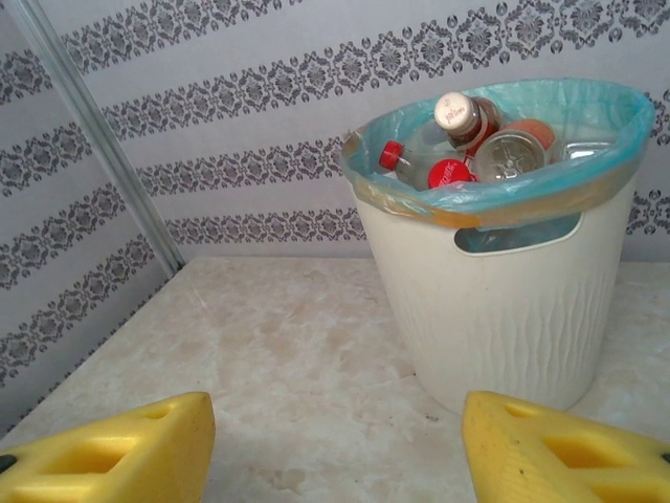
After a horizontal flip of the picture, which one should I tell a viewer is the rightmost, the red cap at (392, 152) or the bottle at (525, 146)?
the red cap
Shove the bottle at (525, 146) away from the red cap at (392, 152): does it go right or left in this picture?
right
